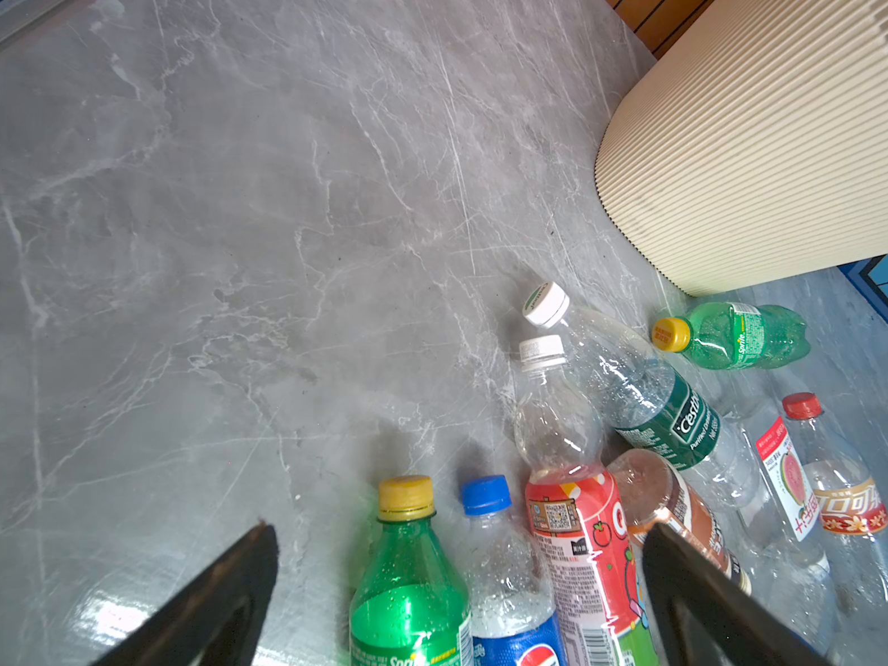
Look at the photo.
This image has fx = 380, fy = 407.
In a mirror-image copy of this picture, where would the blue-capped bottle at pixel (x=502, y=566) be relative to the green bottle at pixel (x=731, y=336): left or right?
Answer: right
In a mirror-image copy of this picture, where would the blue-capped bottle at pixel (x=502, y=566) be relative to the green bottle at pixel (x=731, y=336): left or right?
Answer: right
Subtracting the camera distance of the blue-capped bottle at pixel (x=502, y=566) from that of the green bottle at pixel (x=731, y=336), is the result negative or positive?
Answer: positive
